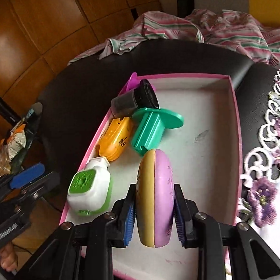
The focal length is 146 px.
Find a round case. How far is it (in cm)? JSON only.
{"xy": [155, 197], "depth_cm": 8.9}
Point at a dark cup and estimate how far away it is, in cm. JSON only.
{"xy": [134, 102], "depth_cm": 20.0}
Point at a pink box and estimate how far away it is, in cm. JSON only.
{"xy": [238, 135], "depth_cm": 14.4}
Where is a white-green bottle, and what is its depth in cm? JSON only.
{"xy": [90, 192], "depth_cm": 13.7}
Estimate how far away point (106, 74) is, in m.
0.38
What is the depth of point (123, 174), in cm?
19.0
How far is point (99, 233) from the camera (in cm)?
6.2
